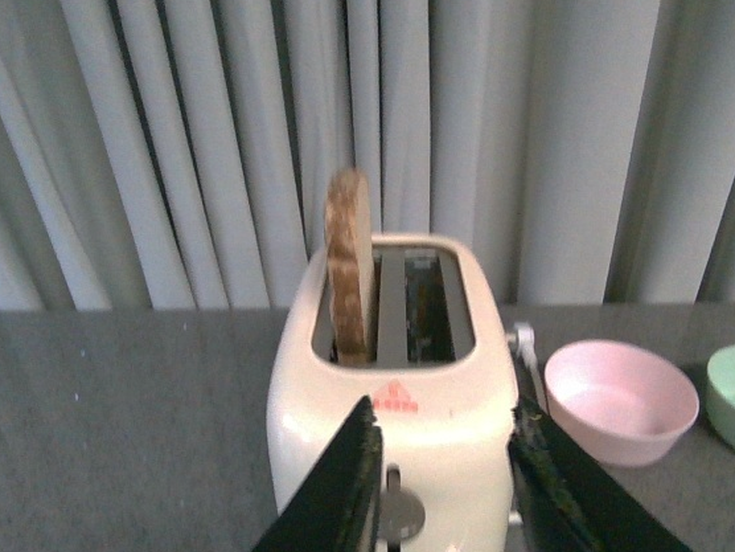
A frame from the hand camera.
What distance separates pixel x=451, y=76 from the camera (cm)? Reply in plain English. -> In camera coordinates, pixel x=451, y=76 has a depth of 46.9 cm.
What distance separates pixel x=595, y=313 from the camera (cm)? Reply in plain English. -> In camera coordinates, pixel x=595, y=313 has a depth of 59.6 cm.
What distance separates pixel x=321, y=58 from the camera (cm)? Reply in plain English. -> In camera coordinates, pixel x=321, y=58 has a depth of 46.5 cm.
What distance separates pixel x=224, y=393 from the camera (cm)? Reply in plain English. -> In camera coordinates, pixel x=224, y=393 has a depth of 48.7 cm.
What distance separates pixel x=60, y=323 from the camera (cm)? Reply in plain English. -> In camera coordinates, pixel x=60, y=323 has a depth of 60.2 cm.
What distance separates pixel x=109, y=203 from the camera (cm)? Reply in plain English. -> In camera coordinates, pixel x=109, y=203 has a depth of 58.2 cm.
